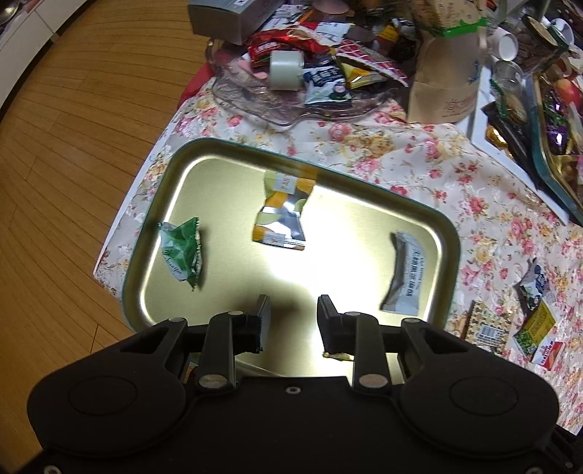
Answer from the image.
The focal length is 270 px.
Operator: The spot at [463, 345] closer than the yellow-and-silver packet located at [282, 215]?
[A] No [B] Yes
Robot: [B] Yes
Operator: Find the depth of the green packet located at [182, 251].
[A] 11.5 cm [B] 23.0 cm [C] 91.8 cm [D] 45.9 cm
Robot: [B] 23.0 cm
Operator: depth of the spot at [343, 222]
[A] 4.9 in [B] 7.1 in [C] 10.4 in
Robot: [C] 10.4 in
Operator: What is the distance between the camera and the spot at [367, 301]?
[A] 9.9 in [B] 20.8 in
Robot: [A] 9.9 in
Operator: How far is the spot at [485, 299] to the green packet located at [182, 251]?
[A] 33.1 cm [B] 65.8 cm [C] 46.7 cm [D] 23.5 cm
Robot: [A] 33.1 cm
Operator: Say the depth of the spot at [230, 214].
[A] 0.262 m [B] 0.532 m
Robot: [A] 0.262 m
